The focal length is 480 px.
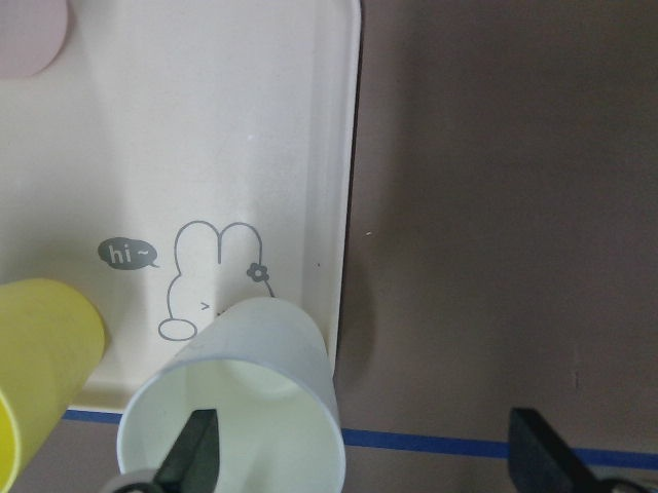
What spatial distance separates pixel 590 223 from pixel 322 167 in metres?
0.127

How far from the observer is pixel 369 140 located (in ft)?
0.701

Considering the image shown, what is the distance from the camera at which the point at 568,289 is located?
0.752ft

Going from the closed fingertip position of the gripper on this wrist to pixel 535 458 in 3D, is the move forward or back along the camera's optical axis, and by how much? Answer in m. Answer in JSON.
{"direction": "back", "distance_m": 0.033}

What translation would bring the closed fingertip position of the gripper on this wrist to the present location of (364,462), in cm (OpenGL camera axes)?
(0.5, -5.8, -9.7)

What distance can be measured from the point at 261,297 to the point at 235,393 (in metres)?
0.048

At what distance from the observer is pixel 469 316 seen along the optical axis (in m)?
0.234

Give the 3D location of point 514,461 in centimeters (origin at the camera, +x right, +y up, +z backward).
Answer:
(5.5, -6.4, -14.2)

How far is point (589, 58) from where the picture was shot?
7.98 inches

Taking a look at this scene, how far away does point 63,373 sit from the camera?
19.0cm

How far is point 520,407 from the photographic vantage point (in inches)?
9.68

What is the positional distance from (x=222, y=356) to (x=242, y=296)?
8.1 centimetres

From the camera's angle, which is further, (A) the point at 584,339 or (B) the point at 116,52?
(A) the point at 584,339

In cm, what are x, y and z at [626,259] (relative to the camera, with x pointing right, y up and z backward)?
(13.9, -0.5, -22.5)

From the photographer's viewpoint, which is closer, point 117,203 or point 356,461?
point 117,203

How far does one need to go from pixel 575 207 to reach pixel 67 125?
0.233m

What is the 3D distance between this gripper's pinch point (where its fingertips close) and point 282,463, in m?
0.056

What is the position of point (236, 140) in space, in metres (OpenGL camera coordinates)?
(-0.042, 0.048, -0.213)

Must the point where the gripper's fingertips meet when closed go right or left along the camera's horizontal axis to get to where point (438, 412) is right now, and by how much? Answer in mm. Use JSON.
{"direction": "right", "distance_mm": 43}

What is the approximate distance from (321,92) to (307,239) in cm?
6.6

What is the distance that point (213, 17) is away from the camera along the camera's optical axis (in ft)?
0.656

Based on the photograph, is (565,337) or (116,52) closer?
(116,52)

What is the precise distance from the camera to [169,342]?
240 mm

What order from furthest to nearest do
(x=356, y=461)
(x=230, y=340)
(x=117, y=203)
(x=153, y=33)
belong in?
(x=356, y=461) → (x=117, y=203) → (x=153, y=33) → (x=230, y=340)

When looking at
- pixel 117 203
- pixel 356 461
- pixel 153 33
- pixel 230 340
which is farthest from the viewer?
pixel 356 461

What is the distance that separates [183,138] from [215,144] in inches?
0.57

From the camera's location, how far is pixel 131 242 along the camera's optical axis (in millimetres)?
227
